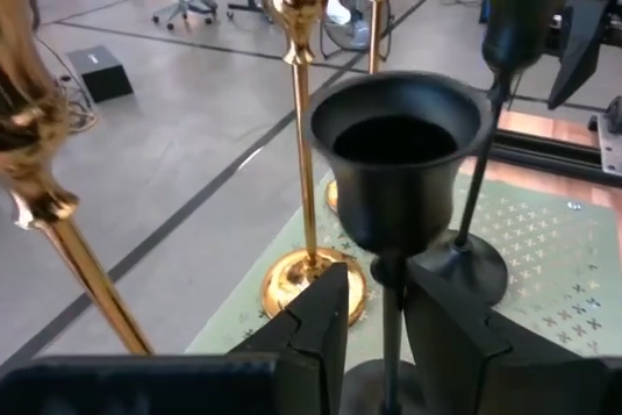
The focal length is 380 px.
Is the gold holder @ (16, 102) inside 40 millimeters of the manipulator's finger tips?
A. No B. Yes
A
